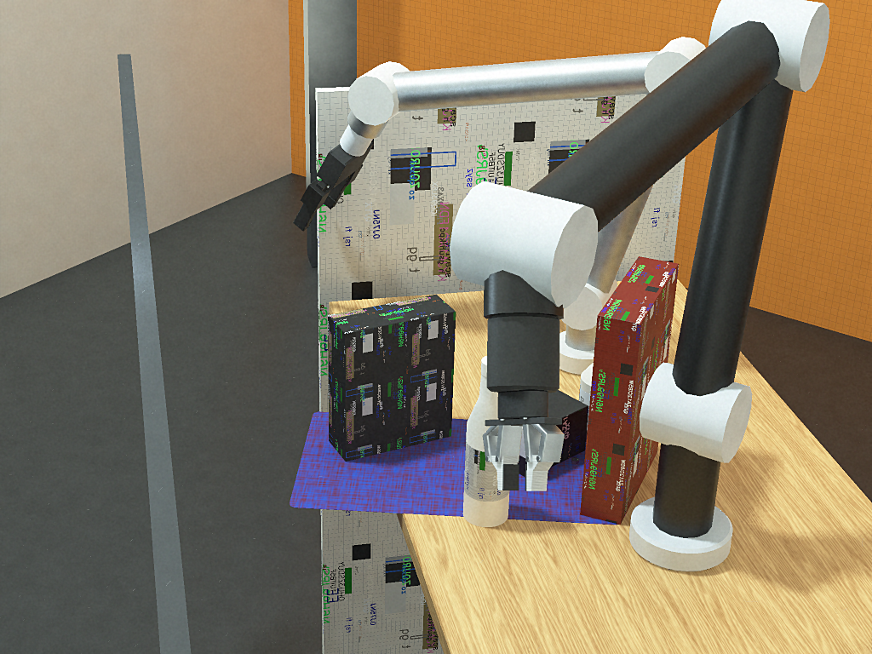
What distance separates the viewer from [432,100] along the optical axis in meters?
2.10

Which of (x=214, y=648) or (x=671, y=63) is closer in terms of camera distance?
(x=671, y=63)

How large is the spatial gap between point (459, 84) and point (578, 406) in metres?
0.50

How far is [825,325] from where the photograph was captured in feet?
14.11

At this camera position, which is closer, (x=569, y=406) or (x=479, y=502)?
(x=479, y=502)

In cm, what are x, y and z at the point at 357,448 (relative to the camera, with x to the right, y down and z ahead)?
(-11.0, 17.0, 198.1)

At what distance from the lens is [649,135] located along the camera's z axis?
4.644 ft

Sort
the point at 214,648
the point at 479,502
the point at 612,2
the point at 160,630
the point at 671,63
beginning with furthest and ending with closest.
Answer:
the point at 612,2
the point at 214,648
the point at 671,63
the point at 479,502
the point at 160,630

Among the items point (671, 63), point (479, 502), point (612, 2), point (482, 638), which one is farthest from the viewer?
point (612, 2)

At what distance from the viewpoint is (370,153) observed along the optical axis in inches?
93.60

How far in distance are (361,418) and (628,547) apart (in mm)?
410

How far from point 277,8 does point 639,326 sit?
357.5 centimetres

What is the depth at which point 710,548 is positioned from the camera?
5.792ft

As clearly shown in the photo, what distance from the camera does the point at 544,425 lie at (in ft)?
4.24

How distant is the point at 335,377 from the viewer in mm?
1953

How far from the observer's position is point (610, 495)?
184.9 centimetres

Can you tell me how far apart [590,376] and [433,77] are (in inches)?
19.64

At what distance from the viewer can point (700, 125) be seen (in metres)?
1.47

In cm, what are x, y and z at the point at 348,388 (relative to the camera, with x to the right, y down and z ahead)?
(-11.9, 8.4, 193.1)

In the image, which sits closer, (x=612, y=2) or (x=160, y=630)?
(x=160, y=630)

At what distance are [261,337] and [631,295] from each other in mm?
2476

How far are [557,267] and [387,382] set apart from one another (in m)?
0.70

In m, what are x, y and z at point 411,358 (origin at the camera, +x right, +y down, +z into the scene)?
(-0.034, 0.043, 1.958)
